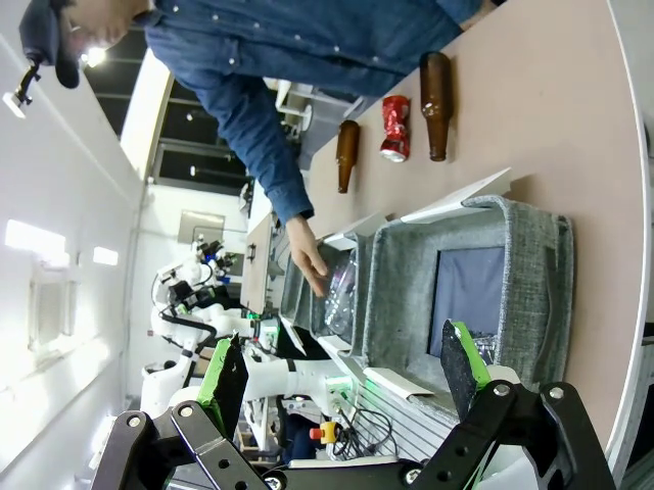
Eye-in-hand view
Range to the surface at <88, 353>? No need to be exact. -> about 3110mm
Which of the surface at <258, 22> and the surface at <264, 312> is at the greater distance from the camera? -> the surface at <264, 312>
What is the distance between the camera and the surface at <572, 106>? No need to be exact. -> about 333mm
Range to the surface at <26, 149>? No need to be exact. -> about 1706mm
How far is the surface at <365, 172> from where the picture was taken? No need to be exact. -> about 878mm
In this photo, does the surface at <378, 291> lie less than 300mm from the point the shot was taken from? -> no
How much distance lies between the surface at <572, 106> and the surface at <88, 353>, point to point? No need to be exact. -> about 4082mm
